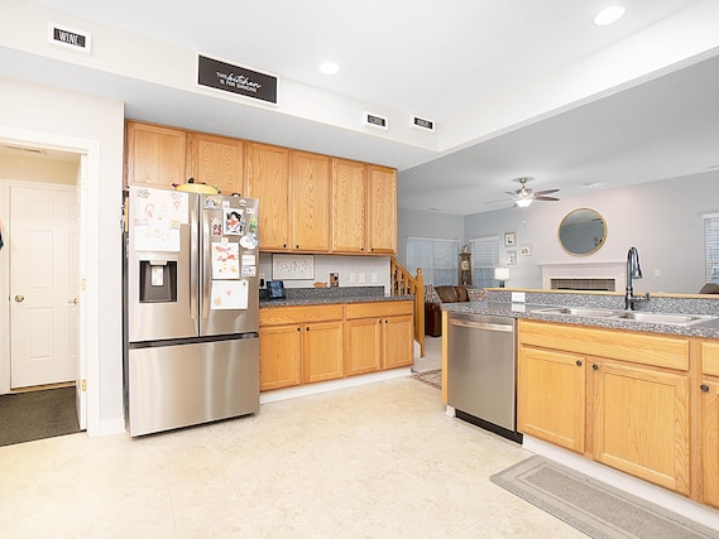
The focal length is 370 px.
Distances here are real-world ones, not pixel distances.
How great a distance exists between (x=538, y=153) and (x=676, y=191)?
122 inches

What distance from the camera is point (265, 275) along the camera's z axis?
159 inches

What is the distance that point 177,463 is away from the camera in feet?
7.78

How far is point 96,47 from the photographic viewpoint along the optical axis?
7.89 ft

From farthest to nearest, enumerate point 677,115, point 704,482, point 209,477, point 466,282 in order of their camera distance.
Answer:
point 466,282
point 677,115
point 209,477
point 704,482

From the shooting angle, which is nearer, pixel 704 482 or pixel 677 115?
pixel 704 482

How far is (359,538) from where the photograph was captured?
1675 mm

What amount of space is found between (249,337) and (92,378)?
3.63 feet

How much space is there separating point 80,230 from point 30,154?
162 centimetres

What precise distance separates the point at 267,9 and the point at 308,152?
1.73 metres

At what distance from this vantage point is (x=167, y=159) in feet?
10.6

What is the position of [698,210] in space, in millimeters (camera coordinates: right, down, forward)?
(5310, -931, 5736)

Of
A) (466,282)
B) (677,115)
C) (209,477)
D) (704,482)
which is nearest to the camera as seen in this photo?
(704,482)

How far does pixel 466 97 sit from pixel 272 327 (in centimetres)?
275

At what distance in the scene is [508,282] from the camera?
337 inches

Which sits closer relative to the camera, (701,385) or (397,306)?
(701,385)

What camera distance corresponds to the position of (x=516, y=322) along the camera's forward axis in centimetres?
252

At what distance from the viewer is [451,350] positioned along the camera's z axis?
2.99 m

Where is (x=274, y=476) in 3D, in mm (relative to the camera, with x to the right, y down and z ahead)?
(-495, 1217, 2207)

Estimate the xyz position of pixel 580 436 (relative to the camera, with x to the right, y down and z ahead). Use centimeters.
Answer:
(129, 98, 216)

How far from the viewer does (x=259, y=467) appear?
231 cm

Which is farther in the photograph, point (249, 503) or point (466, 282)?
point (466, 282)

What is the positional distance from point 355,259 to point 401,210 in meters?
4.10
